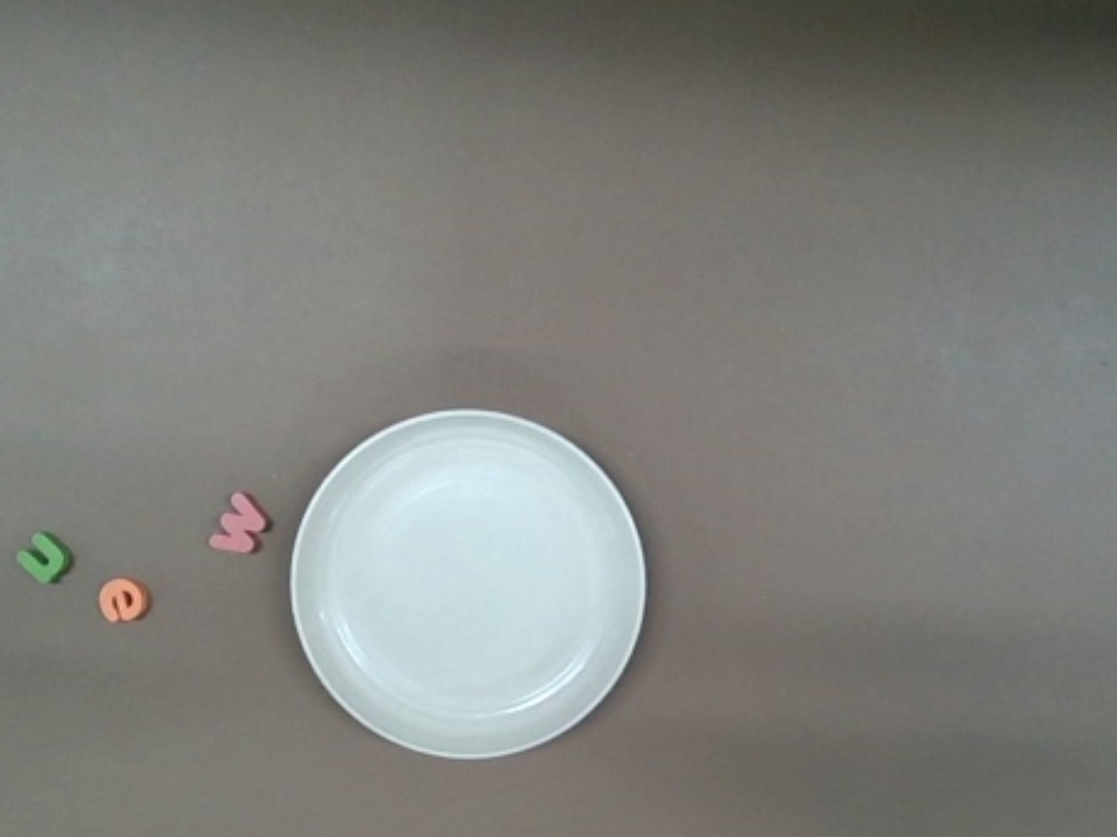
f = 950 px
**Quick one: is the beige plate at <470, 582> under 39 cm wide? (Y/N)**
Y

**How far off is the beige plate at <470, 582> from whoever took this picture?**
around 54.8 cm

